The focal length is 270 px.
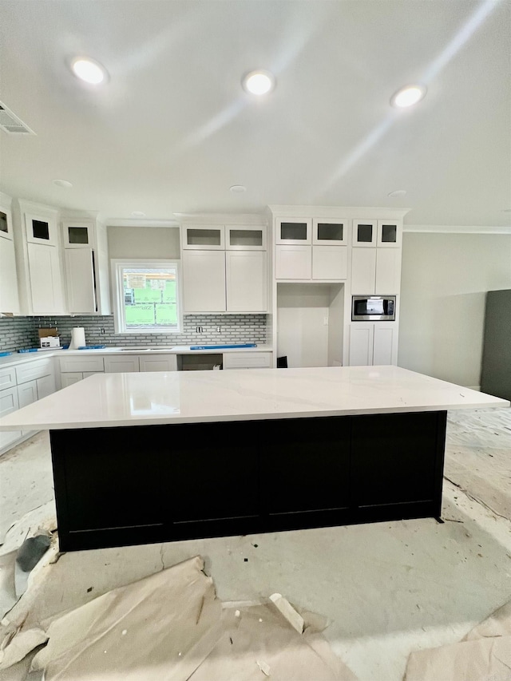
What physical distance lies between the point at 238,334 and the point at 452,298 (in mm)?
3516

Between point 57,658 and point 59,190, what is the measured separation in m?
3.70

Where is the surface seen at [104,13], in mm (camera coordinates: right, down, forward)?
(-659, -1421, 1184)

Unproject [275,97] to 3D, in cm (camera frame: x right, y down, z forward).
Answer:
(12, -147, 164)

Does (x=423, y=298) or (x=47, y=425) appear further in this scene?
(x=423, y=298)

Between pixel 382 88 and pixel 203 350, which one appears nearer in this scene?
pixel 382 88

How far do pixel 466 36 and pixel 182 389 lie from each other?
2.34 meters

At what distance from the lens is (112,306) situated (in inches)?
160

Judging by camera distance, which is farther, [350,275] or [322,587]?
[350,275]

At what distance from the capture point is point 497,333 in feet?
13.9

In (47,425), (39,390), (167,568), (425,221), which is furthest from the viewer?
(425,221)

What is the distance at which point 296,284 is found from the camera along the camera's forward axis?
4.11m

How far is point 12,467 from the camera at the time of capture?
2428 millimetres

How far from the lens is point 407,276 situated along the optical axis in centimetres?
430

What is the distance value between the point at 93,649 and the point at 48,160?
326 centimetres

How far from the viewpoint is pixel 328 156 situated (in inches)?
90.4

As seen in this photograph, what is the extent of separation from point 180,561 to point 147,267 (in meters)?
3.69

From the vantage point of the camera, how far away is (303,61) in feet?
4.63

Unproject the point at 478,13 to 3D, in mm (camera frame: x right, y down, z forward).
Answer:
(987, -1444, 1202)

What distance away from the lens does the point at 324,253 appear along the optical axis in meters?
3.56

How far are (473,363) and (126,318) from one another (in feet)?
18.5

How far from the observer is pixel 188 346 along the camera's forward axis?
4098 mm

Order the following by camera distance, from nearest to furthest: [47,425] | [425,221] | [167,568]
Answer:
[47,425] < [167,568] < [425,221]
